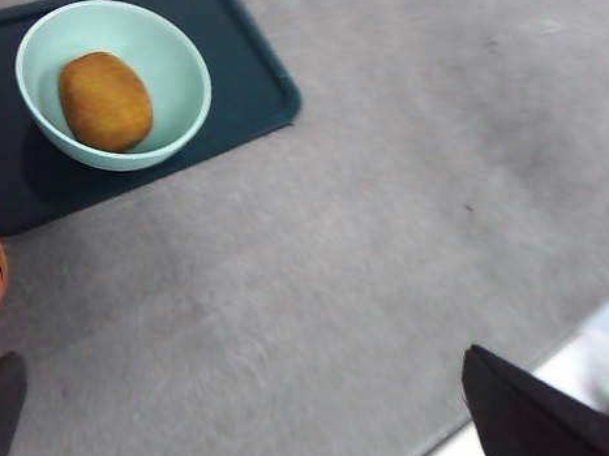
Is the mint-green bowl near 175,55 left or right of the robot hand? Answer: Left
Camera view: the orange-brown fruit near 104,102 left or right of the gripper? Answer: Left
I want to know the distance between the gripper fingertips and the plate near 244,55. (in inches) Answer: 16.1 in
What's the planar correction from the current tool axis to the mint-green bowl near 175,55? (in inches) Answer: Left by 2.1 in and up by 1.4 in
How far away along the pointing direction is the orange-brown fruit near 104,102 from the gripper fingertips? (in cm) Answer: 28.4 cm
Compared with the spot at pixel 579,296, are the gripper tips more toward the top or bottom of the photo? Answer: Bottom
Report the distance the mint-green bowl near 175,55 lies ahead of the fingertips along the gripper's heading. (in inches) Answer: 13.1 in
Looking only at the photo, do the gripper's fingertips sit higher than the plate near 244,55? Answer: No
